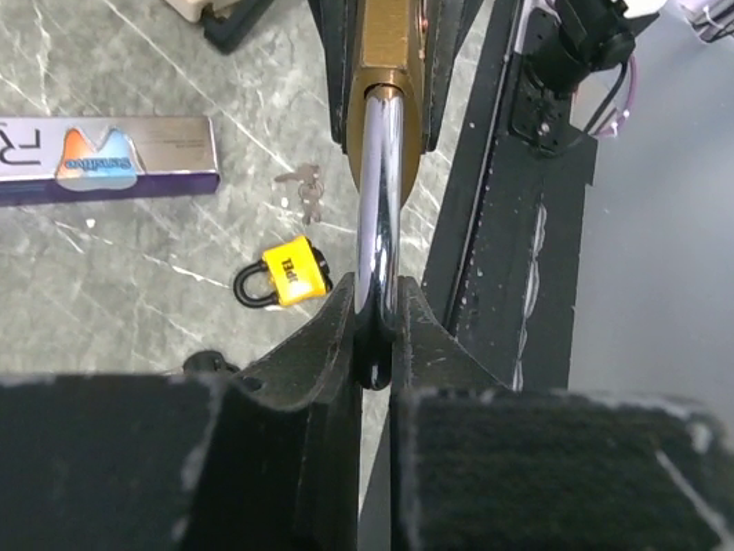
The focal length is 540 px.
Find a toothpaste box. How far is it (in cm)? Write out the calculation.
Pixel: (24, 160)
Edges: (93, 118), (93, 199)
Span in the image = 199 - 118 = 81 px
Physical span ≈ 5.7 cm
Distance from the camera = focal length * physical span / span in the image = 540 * 5.7 / 81 = 38.0 cm
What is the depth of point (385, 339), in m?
0.102
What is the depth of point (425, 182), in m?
0.511
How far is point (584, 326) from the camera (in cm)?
51.6
